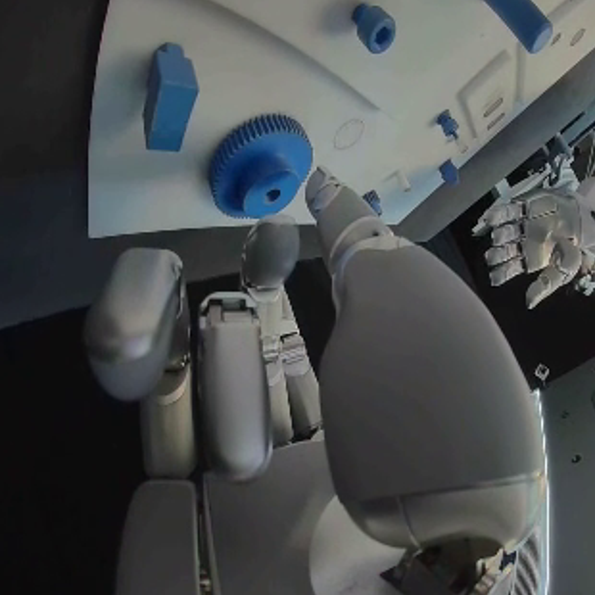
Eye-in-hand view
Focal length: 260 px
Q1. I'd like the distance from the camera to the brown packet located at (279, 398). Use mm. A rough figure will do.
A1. not in this picture

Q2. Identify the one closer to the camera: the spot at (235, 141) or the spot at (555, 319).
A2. the spot at (235, 141)

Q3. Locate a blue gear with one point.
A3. (258, 167)

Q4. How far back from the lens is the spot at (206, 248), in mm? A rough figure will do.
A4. 194 millimeters

